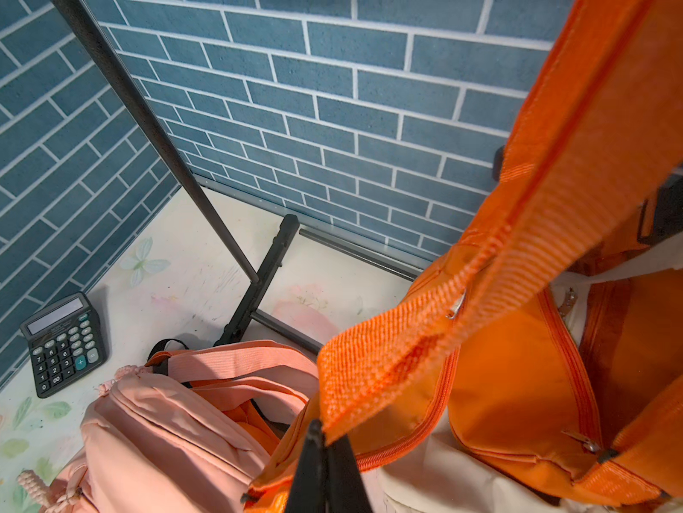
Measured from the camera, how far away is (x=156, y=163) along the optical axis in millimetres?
673

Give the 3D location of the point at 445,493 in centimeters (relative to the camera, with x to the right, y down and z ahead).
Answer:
(10.2, 22.2, 29.1)

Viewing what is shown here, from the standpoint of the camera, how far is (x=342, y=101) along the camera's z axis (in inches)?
15.34

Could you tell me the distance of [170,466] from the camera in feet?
0.945

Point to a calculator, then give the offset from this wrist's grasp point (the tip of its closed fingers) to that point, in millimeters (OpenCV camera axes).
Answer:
(63, 341), offset (-498, 90, 385)

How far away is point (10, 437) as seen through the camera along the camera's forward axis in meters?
0.426

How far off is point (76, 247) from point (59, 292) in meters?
0.095

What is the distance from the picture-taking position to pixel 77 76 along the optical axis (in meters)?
0.487

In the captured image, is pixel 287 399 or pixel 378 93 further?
pixel 287 399

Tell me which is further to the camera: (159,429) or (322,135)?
(322,135)

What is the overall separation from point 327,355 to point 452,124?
0.336m

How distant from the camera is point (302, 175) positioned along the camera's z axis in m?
0.548

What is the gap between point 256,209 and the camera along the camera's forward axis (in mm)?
645

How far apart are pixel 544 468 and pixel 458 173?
1.009 ft

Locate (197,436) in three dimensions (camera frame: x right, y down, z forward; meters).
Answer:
(-0.167, 0.194, 0.315)

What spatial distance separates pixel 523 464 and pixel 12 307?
0.818 metres

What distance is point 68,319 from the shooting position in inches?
19.47

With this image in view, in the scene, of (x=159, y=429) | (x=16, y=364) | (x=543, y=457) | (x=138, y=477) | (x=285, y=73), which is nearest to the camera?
(x=543, y=457)

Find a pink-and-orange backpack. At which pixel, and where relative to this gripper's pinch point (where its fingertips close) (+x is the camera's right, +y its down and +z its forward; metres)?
(172, 435), offset (-0.186, 0.136, 0.213)
